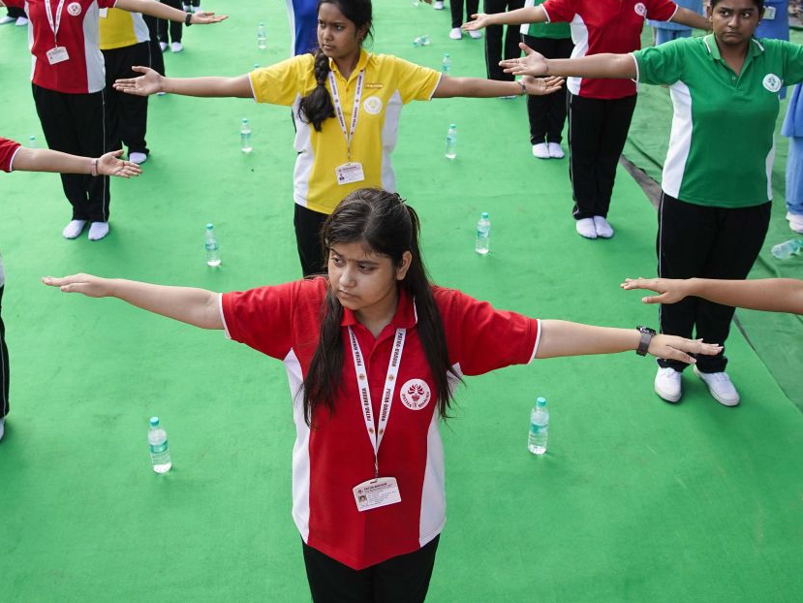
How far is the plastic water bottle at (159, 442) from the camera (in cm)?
377.7
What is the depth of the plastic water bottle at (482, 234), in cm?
548.4
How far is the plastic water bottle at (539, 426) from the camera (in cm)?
385.2
